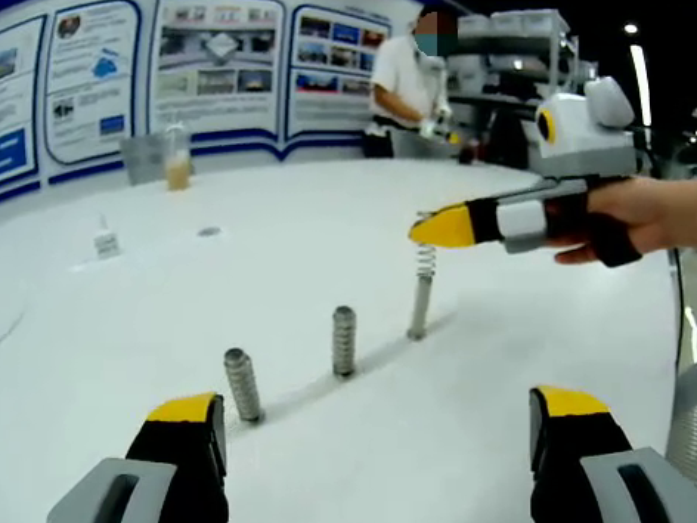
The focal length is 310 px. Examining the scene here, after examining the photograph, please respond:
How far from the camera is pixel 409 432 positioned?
0.575ft

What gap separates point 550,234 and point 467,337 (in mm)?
119

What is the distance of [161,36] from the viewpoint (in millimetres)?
1345

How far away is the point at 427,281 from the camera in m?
0.24

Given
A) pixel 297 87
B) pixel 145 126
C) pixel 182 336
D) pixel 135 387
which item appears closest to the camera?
pixel 135 387

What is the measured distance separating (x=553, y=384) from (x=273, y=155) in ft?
7.69

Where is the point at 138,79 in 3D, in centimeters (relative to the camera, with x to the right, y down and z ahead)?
(-136.8, -112.4, 140.0)

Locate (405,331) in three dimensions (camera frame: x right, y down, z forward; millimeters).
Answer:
(50, 63, 270)

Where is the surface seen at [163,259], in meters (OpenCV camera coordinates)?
(-0.255, -0.001, 0.377)

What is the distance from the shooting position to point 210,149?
1936 mm

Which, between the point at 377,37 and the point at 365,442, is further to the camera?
the point at 377,37

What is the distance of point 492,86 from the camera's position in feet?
6.44

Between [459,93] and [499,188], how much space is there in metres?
1.77

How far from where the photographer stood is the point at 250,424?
6.90 inches

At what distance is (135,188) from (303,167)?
0.59 meters

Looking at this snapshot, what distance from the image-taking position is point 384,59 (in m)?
1.29

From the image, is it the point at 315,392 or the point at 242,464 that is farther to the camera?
the point at 315,392

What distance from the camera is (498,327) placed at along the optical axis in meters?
0.27

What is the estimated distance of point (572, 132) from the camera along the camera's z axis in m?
0.15

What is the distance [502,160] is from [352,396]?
243.2cm

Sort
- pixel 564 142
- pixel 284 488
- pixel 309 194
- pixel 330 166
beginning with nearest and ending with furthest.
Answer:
pixel 284 488, pixel 564 142, pixel 309 194, pixel 330 166

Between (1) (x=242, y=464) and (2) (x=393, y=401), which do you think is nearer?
(1) (x=242, y=464)

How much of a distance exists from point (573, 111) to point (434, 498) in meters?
0.26
